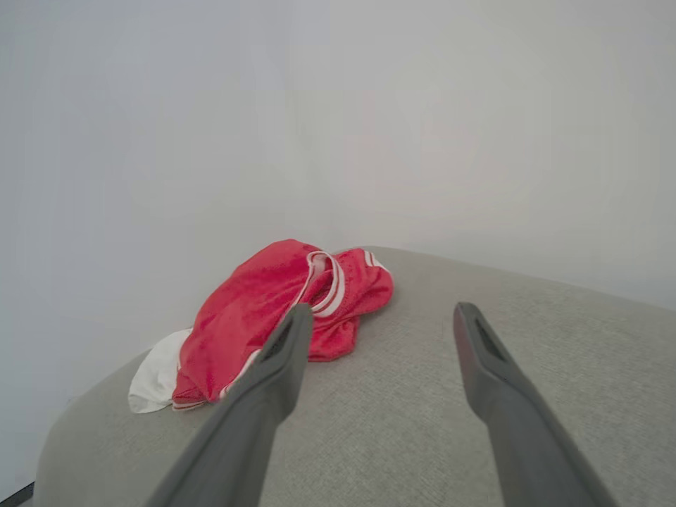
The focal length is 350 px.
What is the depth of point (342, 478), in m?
0.230
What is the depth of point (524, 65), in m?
0.411
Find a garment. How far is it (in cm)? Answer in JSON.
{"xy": [292, 275], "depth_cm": 41.1}
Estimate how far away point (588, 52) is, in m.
0.364
